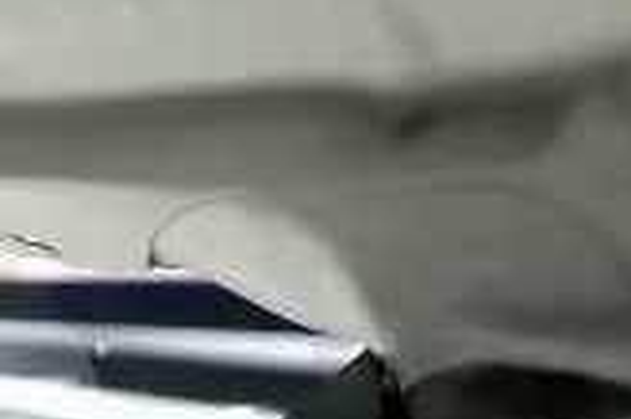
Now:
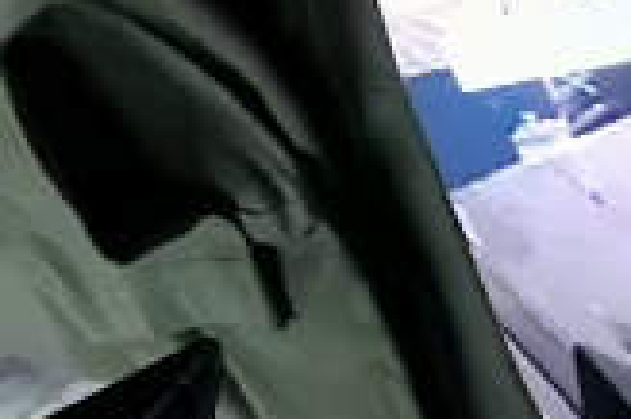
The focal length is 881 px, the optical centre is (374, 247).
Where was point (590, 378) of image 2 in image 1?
on the gripper
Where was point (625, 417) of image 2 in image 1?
on the gripper
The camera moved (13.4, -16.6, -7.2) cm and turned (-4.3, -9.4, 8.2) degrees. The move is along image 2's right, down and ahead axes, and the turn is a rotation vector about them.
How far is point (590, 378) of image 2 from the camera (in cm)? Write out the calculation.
In image 1: it moves with the camera, so can't triangulate
Depth by eye ~ 14.5 cm
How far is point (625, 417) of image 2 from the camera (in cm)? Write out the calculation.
In image 1: it moves with the camera, so can't triangulate
Depth by eye ~ 12.8 cm
